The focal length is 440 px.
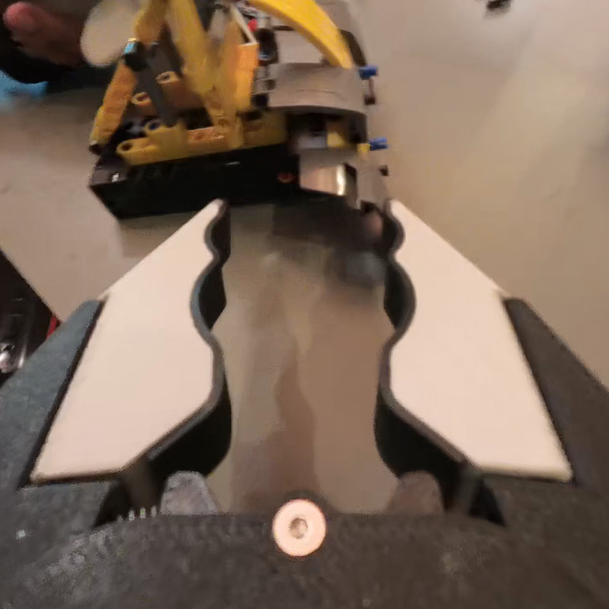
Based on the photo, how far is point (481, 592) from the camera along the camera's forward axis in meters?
0.05

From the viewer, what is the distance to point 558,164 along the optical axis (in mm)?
193

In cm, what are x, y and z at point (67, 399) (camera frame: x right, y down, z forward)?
(-3.8, 1.4, 7.5)

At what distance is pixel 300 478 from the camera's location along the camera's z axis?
14.9 centimetres

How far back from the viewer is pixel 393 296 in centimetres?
10.9

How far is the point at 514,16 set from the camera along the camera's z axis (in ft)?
0.81

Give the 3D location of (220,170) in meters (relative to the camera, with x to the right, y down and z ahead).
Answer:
(-0.035, -0.057, 0.179)

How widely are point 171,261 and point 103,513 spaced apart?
2.24 inches

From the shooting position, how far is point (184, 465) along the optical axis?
71 mm

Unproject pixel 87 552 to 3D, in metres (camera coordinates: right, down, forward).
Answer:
(-0.024, 0.027, 0.054)

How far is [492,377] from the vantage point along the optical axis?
0.255ft

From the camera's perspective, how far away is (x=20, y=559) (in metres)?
0.06

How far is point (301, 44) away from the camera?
15.9cm
